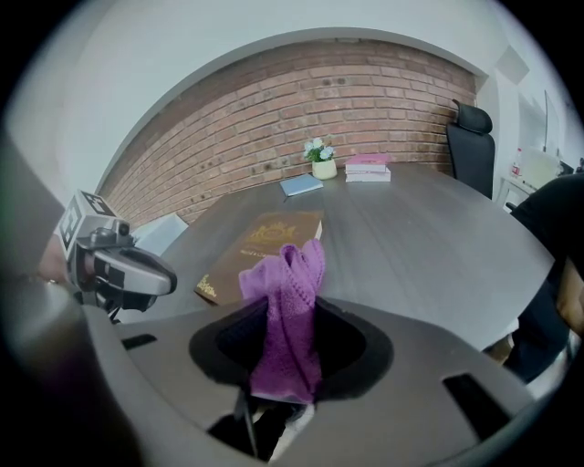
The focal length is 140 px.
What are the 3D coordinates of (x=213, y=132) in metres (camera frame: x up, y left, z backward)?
(0.552, 0.422, -0.612)

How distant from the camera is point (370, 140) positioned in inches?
22.85

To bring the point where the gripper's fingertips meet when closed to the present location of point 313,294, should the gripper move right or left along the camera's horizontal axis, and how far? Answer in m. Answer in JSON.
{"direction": "right", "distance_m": 0.024}

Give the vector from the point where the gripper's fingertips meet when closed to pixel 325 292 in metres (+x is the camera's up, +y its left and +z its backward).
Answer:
(-0.033, -0.057, -0.075)

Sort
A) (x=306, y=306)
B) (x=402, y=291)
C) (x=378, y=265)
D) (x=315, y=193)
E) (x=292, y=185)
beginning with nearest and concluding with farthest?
(x=306, y=306) < (x=402, y=291) < (x=378, y=265) < (x=315, y=193) < (x=292, y=185)

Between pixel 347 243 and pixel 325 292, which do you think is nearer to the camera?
pixel 325 292

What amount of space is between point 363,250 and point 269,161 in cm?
67.5

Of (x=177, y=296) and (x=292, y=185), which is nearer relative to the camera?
(x=177, y=296)

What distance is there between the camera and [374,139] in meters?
0.571

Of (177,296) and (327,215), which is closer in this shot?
(177,296)

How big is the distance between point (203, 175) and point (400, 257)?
1.011 metres

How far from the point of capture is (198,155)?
68.9 cm

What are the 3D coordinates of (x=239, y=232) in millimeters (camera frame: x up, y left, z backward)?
(-2, 143, -379)

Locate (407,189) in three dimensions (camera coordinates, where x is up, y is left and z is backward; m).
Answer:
(0.139, -0.387, -0.361)

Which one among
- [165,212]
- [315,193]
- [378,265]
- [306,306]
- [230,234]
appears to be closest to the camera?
[306,306]

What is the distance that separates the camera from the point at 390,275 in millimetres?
173

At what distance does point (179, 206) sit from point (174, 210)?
0.252 feet

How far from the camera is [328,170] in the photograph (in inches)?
22.13

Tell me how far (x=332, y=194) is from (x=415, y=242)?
0.947 feet

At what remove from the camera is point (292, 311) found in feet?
0.275

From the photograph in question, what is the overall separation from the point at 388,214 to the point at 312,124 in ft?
1.902

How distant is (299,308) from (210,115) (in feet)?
3.082

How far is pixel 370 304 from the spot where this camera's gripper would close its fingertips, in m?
0.126

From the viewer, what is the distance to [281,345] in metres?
0.082

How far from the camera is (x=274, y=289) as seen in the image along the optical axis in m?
0.096

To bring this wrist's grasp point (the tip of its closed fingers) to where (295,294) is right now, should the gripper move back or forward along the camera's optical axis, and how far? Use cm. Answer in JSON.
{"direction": "back", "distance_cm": 2.0}

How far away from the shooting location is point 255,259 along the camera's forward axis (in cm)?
20.3
